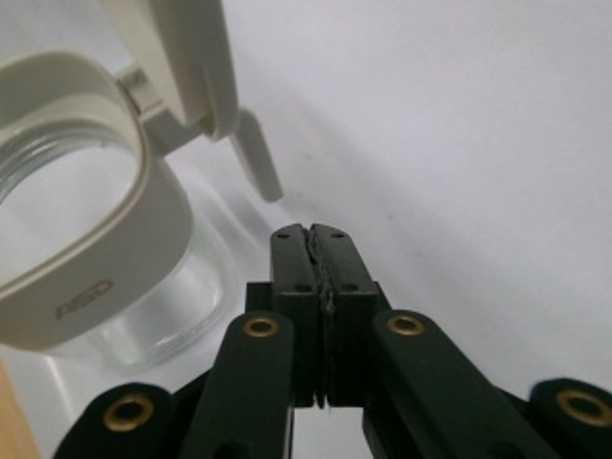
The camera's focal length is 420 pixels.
The depth gap between the surface at 207,287 and the farther surface at 327,125 is 38 mm.
The surface at 20,152 is at a depth of 130 mm.
Going straight from the surface at 327,125 to the surface at 131,228 covers 152 mm.
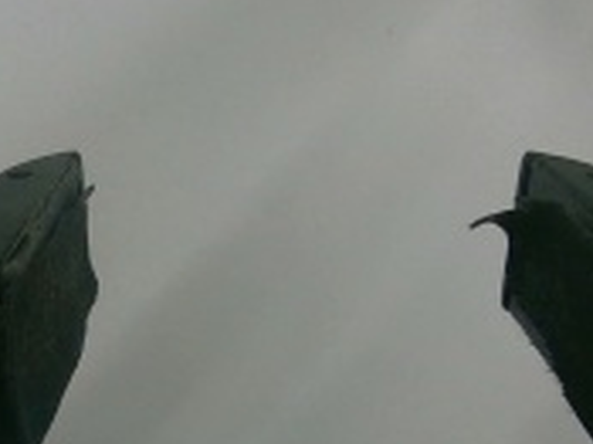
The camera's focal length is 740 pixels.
The surface at 401,360 is at a depth of 208 mm.
Going straight from the surface at 394,35 to the surface at 218,266 covers 92 mm.
